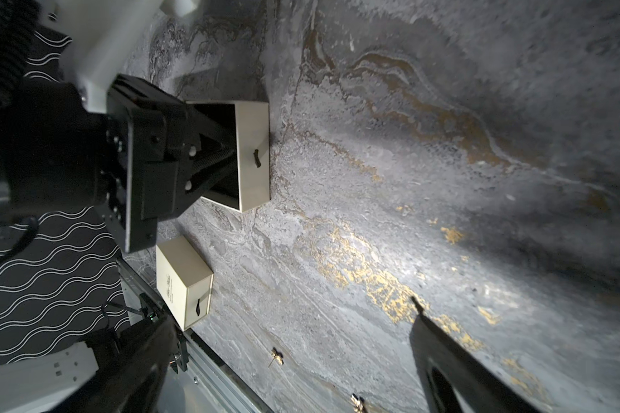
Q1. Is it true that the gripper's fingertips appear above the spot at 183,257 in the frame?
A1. No.

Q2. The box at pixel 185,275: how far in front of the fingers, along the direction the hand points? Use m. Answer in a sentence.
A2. It's 0.152 meters.

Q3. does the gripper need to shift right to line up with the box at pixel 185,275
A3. No

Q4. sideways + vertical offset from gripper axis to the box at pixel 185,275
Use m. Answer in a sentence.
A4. It's 0.133 meters left and 0.120 meters down.

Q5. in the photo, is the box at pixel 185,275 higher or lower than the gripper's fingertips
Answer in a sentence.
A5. The box at pixel 185,275 is higher in the photo.

